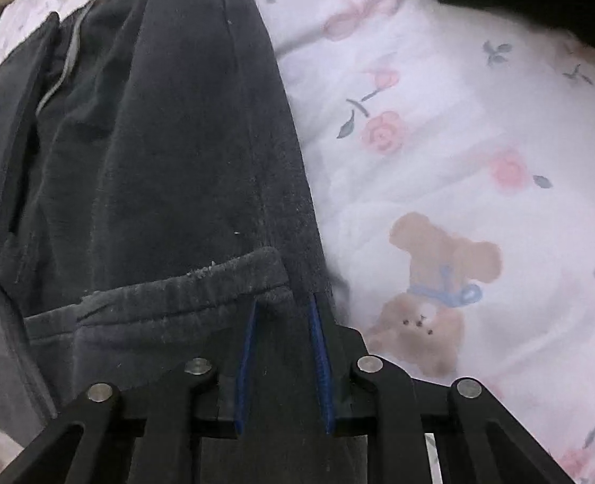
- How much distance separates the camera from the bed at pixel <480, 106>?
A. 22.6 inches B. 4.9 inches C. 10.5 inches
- B. 4.9 inches
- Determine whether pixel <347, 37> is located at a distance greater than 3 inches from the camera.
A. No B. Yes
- B. Yes
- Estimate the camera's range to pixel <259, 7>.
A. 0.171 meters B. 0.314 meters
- A. 0.171 meters
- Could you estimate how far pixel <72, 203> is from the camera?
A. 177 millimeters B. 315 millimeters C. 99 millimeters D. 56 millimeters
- A. 177 millimeters
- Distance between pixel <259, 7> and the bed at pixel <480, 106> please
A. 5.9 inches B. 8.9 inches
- A. 5.9 inches
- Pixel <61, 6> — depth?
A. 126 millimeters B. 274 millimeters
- B. 274 millimeters
